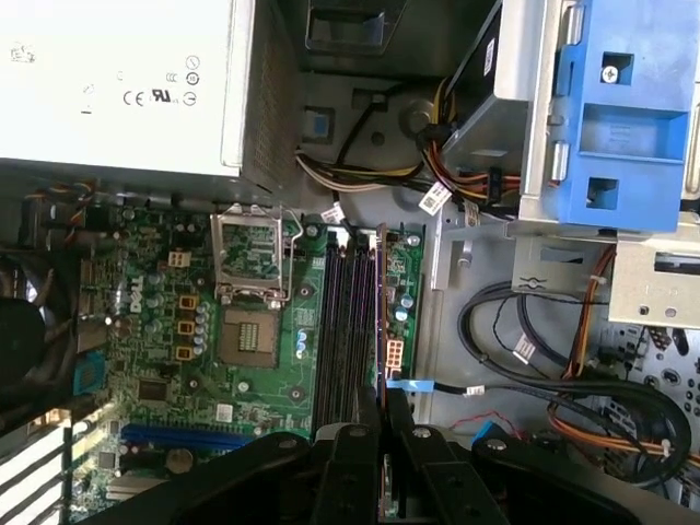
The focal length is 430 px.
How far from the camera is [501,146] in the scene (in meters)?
0.226

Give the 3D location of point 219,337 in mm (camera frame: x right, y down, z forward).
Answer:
(-94, 50, 308)

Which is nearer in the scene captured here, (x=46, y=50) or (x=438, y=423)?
(x=46, y=50)

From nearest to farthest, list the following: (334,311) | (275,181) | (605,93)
(605,93)
(275,181)
(334,311)

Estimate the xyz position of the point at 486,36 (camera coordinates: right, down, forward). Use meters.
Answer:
(0.056, -0.096, 0.178)

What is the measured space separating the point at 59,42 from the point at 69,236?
147 mm

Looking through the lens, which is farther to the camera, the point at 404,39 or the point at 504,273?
the point at 504,273

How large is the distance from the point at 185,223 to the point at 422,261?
0.564 feet

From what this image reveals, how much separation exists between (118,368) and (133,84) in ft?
0.739

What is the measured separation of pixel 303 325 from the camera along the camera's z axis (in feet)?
1.017

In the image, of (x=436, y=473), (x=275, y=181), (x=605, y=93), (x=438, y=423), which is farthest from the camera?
(x=438, y=423)

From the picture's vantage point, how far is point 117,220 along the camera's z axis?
1.008ft

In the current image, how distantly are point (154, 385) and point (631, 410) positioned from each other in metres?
0.329

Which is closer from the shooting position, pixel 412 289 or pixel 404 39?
pixel 404 39

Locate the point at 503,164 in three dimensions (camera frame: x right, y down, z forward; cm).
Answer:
(9.6, -6.4, 26.9)

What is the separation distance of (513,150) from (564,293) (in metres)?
0.095

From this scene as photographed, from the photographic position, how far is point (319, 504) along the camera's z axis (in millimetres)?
79

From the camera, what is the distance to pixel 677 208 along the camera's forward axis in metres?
0.150

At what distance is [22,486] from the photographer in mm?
275

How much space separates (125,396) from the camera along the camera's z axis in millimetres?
315

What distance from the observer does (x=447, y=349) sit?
0.323m

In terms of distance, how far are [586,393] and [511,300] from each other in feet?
0.258

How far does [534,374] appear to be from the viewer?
316 millimetres
